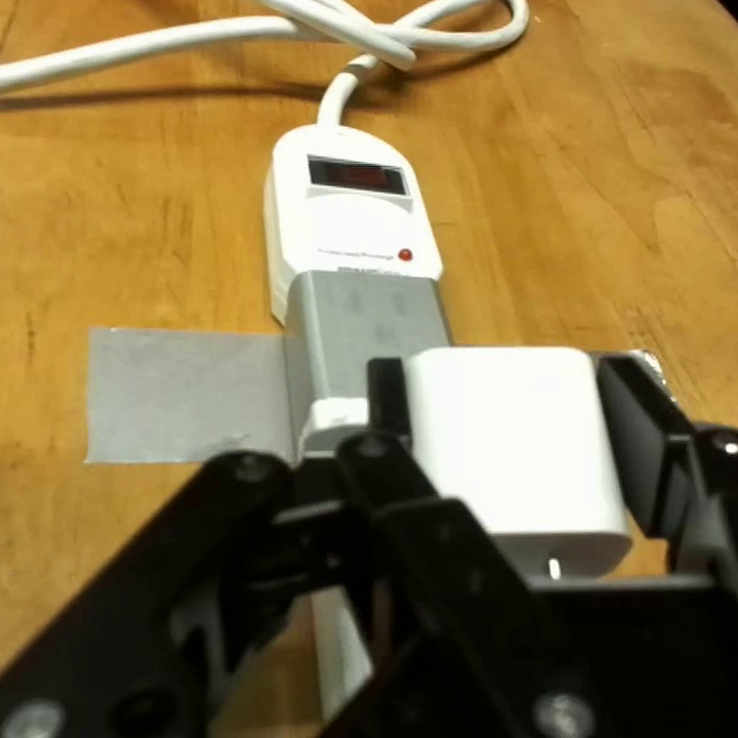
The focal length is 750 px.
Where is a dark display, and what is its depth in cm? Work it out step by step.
Location: (356, 175)
Edges: (309, 169), (403, 181)
Apparent span = sqrt((403 - 309)^2 + (181 - 169)^2) = 95 px
Real span ≈ 3.1 cm
Distance = focal length * real span / apparent span = 750 * 3.1 / 95 = 24.5 cm
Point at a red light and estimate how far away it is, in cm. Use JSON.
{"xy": [406, 253], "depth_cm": 22.8}
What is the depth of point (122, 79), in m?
0.302
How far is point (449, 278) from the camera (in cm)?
27.3
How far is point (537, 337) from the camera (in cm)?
26.3
